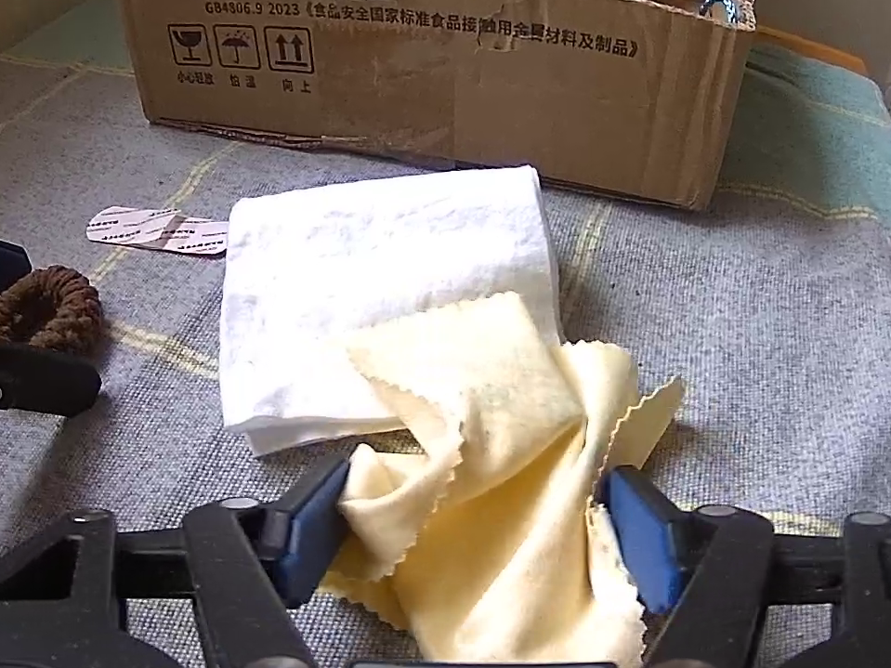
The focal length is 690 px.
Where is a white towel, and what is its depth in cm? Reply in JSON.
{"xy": [326, 262], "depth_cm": 20.0}
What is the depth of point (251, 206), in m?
0.215
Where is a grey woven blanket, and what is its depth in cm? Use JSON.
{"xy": [806, 308], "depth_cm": 21.7}
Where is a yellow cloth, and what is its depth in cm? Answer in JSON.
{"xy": [481, 543], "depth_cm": 12.3}
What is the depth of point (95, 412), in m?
0.178
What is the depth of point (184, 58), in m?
0.261
